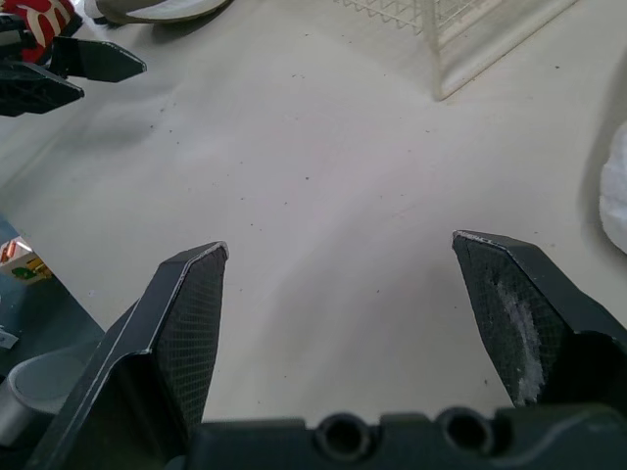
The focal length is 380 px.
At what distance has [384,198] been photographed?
7.33 inches

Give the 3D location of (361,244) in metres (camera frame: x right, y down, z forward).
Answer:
(0.022, 0.004, 0.176)

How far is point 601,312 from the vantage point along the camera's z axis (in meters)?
0.061

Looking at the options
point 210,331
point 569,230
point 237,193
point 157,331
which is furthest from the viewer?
point 237,193

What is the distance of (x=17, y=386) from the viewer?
1.041ft

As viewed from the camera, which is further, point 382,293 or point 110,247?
point 110,247

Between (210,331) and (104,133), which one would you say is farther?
(104,133)

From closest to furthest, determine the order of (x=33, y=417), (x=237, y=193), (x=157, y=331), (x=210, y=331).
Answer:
(x=157, y=331) → (x=210, y=331) → (x=237, y=193) → (x=33, y=417)

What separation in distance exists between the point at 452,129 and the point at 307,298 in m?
0.113

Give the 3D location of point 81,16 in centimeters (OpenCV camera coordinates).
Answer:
(-30.0, -28.3, 48.7)

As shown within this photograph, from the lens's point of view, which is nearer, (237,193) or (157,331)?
(157,331)

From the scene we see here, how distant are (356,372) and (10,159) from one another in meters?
0.380

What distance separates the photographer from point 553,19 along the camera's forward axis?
0.700 feet

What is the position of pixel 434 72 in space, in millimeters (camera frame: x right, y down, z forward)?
(70, -95, 222)

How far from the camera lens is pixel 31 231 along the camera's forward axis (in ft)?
0.904

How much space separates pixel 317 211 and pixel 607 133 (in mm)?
134

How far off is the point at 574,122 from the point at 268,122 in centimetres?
16.9

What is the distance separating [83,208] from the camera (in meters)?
0.269

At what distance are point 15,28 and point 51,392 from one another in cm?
29.3

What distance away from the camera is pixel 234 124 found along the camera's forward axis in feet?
0.852

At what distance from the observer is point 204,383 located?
7.7 centimetres

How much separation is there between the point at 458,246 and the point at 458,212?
68 mm

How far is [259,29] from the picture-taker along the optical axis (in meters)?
0.323
